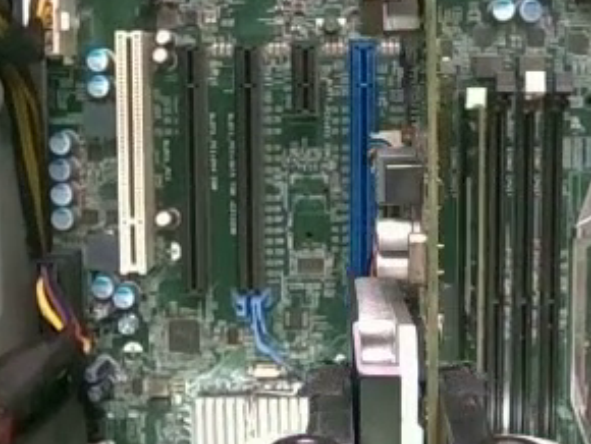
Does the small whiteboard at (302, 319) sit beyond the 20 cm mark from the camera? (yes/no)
The camera can't see the small whiteboard from here.

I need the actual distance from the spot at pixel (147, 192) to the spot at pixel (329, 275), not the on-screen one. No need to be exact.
Close to 7 cm.

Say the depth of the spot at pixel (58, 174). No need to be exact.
I'd say 30 cm.

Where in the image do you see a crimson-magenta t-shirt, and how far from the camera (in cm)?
The camera can't see the crimson-magenta t-shirt from here.

